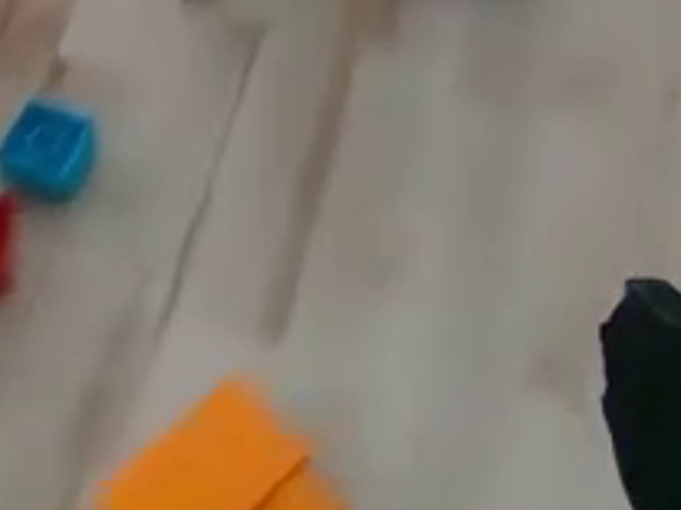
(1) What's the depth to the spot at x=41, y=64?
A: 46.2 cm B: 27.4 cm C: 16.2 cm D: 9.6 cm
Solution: A: 46.2 cm
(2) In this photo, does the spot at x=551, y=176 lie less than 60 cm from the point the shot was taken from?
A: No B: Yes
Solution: B: Yes
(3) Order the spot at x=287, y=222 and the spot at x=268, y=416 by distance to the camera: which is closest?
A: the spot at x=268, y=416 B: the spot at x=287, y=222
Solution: A: the spot at x=268, y=416
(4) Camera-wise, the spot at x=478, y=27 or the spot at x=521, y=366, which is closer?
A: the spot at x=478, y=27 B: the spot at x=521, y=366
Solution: B: the spot at x=521, y=366
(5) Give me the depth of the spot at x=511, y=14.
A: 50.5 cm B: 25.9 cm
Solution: A: 50.5 cm
